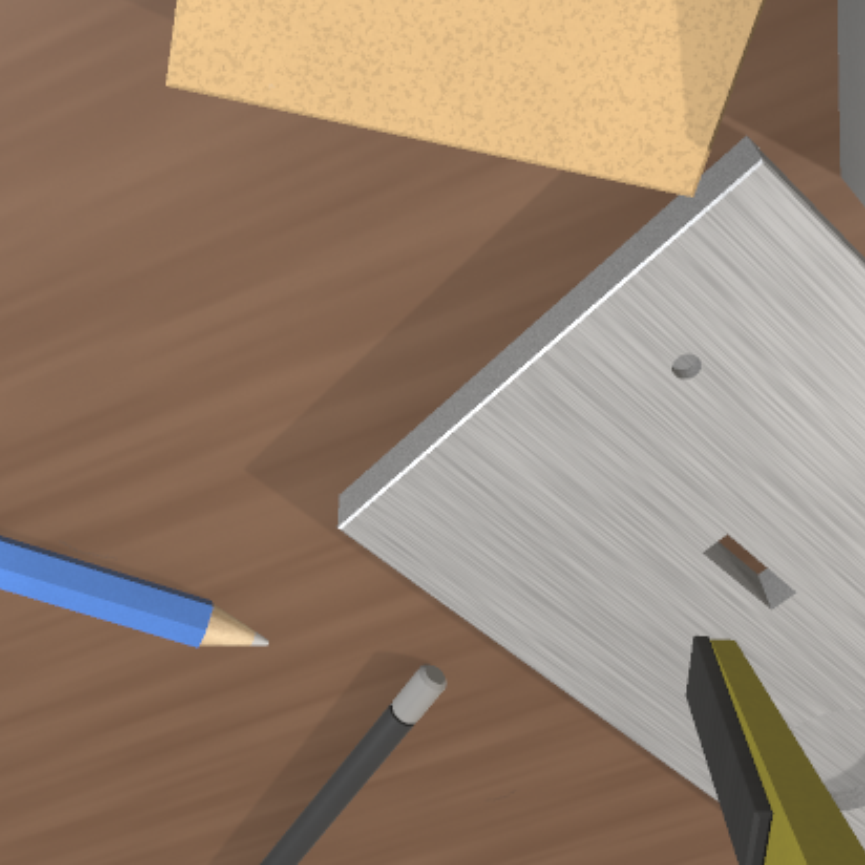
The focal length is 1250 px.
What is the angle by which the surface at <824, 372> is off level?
0 degrees
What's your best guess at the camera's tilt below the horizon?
56 degrees
